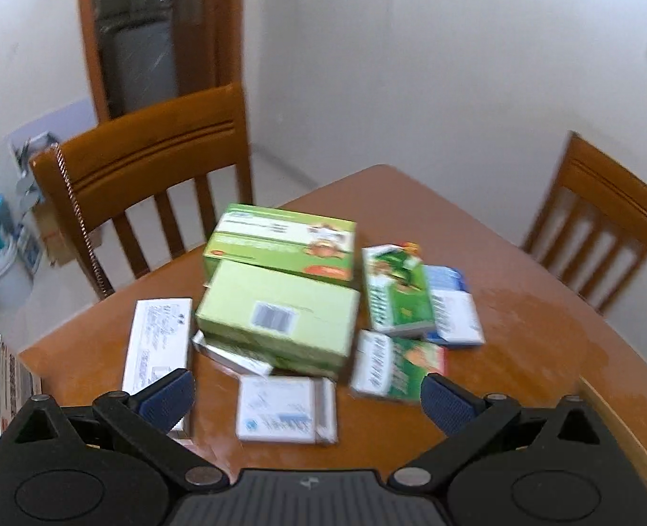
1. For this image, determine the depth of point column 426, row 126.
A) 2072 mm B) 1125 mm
B
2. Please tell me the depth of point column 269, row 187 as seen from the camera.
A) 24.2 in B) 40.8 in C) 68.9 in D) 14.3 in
C
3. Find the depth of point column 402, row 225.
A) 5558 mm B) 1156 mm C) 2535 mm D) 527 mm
D
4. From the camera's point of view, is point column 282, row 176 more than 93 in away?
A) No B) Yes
A
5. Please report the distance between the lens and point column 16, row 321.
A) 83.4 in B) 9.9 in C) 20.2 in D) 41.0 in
D
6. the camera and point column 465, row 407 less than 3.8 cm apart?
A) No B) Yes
A
